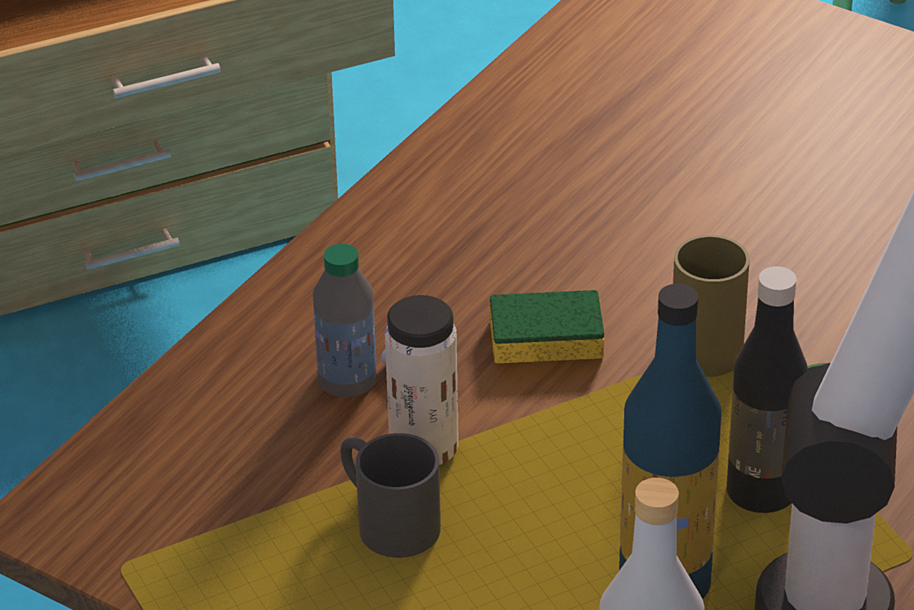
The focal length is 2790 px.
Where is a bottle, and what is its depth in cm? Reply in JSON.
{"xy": [675, 436], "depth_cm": 215.0}
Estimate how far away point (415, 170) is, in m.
2.740
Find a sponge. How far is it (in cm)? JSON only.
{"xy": [546, 326], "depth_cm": 250.5}
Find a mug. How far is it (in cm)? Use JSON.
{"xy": [717, 297], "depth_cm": 243.6}
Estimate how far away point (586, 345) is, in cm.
250.3
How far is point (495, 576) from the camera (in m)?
2.304
